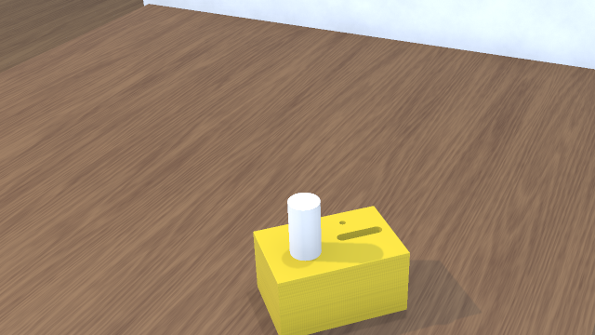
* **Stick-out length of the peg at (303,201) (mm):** 47
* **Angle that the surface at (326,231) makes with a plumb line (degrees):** 90
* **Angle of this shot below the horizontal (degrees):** 30
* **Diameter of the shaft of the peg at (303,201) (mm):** 25
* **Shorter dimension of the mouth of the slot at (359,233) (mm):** 9
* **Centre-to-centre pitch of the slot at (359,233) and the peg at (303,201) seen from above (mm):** 50
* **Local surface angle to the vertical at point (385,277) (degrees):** 0
